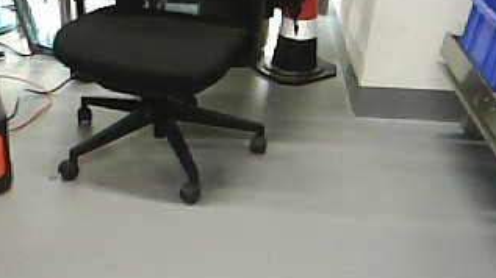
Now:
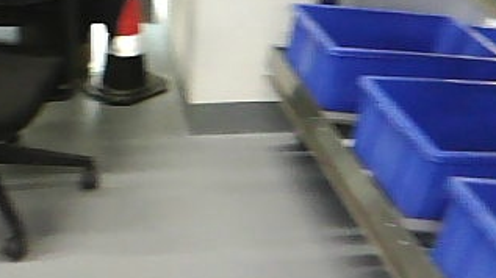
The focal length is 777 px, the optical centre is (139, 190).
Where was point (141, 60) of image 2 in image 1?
[315, 44]
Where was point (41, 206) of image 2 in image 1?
[213, 163]
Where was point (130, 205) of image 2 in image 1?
[294, 170]
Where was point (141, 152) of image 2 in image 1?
[307, 127]
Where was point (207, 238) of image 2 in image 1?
[365, 205]
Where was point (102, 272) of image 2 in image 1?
[264, 222]
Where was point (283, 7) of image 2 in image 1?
out of view
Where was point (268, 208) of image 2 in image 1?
[427, 186]
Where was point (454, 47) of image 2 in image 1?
out of view
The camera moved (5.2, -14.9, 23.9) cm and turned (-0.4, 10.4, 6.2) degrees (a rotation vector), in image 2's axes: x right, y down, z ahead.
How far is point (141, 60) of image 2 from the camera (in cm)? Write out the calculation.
Same point in image 1: (315, 44)
Lens distortion: small
Corrected for the turn = (315, 44) rotated by (0.4, -10.4, -6.2) degrees = (155, 31)
Disparity in y = 31 − 60 = -29 px
Pixels from centre = 31 − 190 = -159 px
Depth = (focal length × move down − pixels from centre × move ahead) / disparity = (777 × (-14.9) − (-159) × 23.9) / (-29) = (-11577.3 − (-3800.1)) / (-29) = -7777.2 / (-29) = 268.2 cm
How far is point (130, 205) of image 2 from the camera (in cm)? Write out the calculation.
Same point in image 1: (294, 170)
Lens distortion: small
Corrected for the turn = (294, 170) rotated by (0.4, -10.4, -6.2) degrees = (148, 156)
Disparity in y = 156 − 205 = -49 px
Pixels from centre = 156 − 190 = -34 px
Depth = (focal length × move down − pixels from centre × move ahead) / disparity = (777 × (-14.9) − (-34) × 23.9) / (-49) = (-11577.3 − (-812.6)) / (-49) = -10764.7 / (-49) = 219.7 cm
